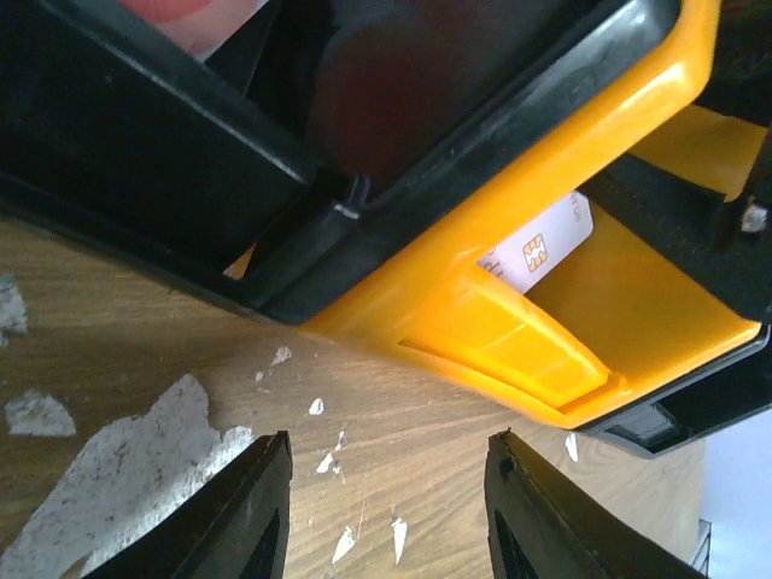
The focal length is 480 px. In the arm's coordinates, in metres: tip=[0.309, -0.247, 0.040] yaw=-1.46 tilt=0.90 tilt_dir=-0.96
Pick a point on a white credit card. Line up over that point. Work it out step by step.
White credit card: pixel (524, 258)
Spot straight below the gripper: (296, 430)
Error right in the picture ≈ 0.076 m
Error up in the picture ≈ 0.042 m
Picture right, in the arm's axes = (cos(yaw), sin(yaw)) = (cos(-1.46), sin(-1.46)) = (0.111, -0.994)
Picture up, in the arm's axes = (-sin(yaw), cos(yaw)) = (0.994, 0.111)
Move = error right × picture right + error up × picture up = 0.076 × (0.111, -0.994) + 0.042 × (0.994, 0.111) = (0.050, -0.071) m
Target = tip + move = (0.309, -0.247) + (0.050, -0.071) = (0.359, -0.318) m
Length of the move = √(0.050² + (-0.071)²) = 0.087 m
Lined up to begin with (within 0.02 m)? 0.087 ≥ 0.02, so no
